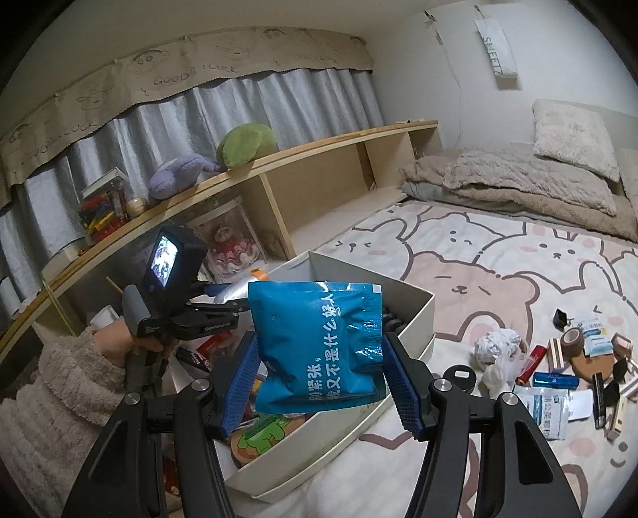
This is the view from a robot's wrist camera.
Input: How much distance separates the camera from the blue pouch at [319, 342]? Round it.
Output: 10 cm
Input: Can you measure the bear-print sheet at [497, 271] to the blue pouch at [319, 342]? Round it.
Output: 52 cm
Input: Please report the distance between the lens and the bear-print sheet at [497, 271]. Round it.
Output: 44 cm
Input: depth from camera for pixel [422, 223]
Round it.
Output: 71 cm
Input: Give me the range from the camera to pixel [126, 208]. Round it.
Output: 39 cm
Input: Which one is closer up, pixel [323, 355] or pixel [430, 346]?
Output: pixel [323, 355]
